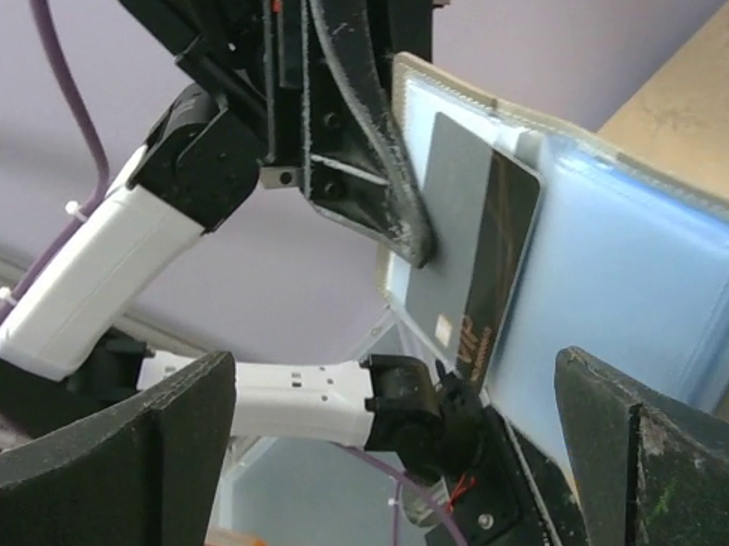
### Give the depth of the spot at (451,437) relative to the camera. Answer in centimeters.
56.0 centimeters

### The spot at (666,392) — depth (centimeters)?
13.3 centimeters

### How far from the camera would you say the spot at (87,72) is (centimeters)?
62.7 centimeters

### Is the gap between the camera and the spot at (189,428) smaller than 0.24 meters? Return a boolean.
true

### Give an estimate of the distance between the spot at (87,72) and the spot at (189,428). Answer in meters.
0.615 meters

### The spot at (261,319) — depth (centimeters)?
83.8 centimeters

